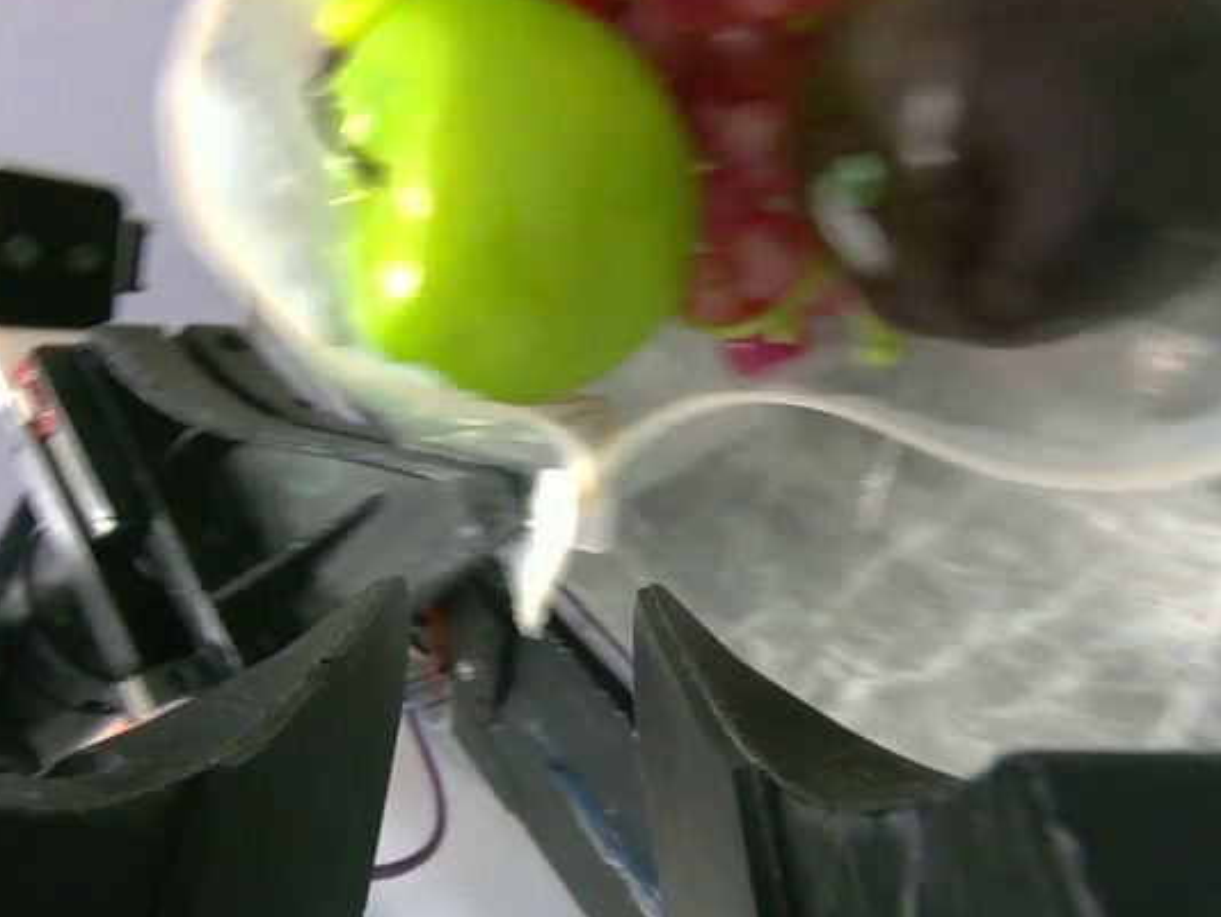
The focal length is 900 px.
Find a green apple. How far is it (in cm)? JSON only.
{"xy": [522, 200], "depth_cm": 15.2}
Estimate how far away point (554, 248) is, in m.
0.157
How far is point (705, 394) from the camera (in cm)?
27.2
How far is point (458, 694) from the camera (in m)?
0.473
